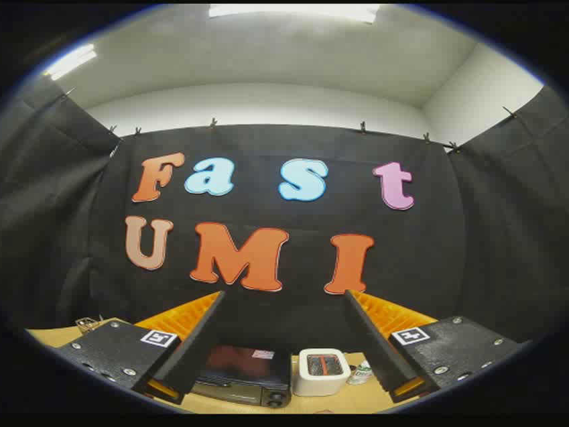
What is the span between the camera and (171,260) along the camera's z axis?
72.9cm

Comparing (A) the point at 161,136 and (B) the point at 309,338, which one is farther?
(A) the point at 161,136

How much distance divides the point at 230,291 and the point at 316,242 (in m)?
0.351

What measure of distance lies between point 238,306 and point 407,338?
709mm

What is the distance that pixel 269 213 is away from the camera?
29.33 inches

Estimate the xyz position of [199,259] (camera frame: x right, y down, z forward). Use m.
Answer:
(-0.299, 0.184, 0.714)

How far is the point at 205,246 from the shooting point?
72.3 centimetres

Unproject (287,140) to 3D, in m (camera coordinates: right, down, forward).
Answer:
(0.010, -0.329, 0.820)

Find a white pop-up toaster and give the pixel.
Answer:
[324, 371]

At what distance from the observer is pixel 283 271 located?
69.2cm

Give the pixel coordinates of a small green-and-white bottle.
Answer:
(362, 372)

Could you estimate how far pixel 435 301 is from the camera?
25.88 inches

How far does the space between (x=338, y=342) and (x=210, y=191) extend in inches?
30.84

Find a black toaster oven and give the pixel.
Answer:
(244,375)

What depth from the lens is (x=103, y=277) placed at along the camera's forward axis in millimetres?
745

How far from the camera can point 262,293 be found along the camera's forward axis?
68.1 centimetres

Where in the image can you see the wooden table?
(53, 336)

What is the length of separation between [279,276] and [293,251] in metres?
0.107

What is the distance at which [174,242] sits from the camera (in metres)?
0.743
